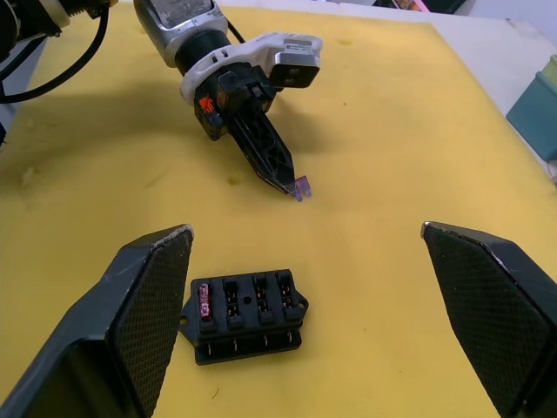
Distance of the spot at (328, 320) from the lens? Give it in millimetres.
The spot at (328, 320) sits 230 mm from the camera.
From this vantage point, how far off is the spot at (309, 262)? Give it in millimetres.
The estimated depth of the spot at (309, 262) from the camera is 254 mm.
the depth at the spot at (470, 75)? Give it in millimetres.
As far as I can tell, the spot at (470, 75) is 472 mm from the camera.
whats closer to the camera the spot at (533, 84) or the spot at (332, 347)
Between the spot at (533, 84) and the spot at (332, 347), the one more in the foreground is the spot at (332, 347).
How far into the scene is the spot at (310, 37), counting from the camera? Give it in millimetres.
The camera depth at the spot at (310, 37) is 294 mm.
